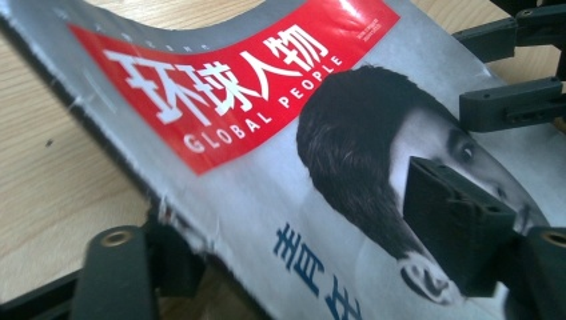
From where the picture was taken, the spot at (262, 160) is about 9.6cm away.
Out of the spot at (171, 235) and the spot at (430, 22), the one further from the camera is the spot at (430, 22).
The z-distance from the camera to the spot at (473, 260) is 6.5cm.
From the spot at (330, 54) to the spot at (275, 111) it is 6.8cm.
